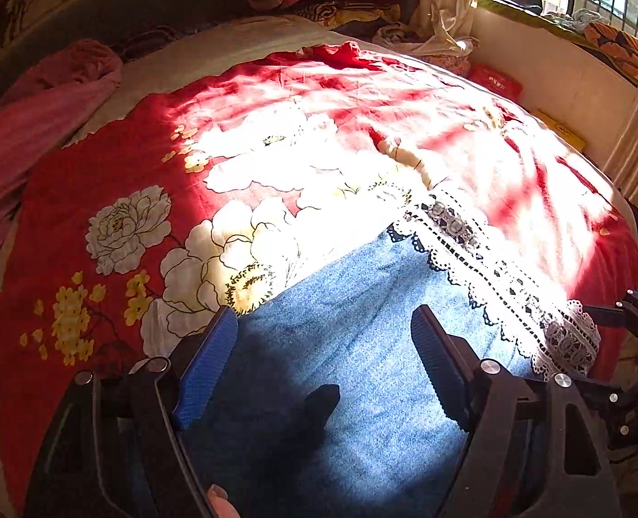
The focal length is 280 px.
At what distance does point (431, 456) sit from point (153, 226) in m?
0.289

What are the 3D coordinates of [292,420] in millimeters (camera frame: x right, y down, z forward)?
(-15, 88, 132)

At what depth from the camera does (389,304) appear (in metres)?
0.172

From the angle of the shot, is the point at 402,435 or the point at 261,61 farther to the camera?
the point at 261,61

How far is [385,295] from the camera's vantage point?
0.582 feet

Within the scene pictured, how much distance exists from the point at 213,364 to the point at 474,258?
0.589ft

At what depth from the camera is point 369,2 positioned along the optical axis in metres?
1.128

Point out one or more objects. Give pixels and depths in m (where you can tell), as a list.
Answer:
- pink blanket (19, 141)
- white lace hem (495, 277)
- red flowered bedspread (95, 187): 0.296 m

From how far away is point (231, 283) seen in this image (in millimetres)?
203

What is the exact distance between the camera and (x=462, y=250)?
18.6 cm

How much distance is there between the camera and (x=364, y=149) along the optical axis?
11.36 inches

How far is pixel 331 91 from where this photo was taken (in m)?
0.367

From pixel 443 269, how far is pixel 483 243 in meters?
0.041

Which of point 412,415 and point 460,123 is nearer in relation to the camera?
point 412,415

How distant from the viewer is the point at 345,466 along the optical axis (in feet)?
0.406

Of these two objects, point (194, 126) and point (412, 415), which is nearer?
point (412, 415)

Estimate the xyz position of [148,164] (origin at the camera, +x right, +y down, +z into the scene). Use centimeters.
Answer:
(-22.3, -11.9, 30.1)

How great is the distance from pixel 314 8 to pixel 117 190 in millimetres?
1505
